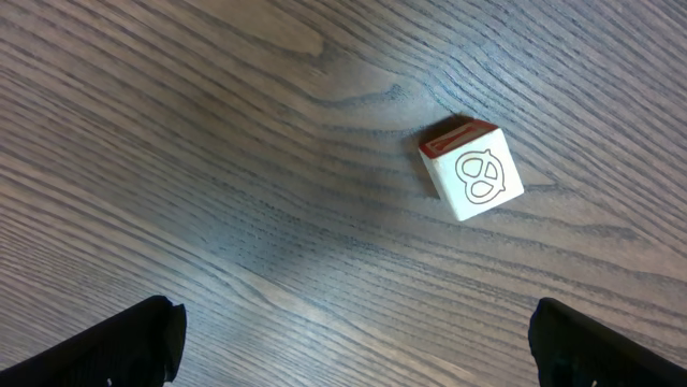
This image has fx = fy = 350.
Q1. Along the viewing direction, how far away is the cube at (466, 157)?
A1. 13.9 centimeters

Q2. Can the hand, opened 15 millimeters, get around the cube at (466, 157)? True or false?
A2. false

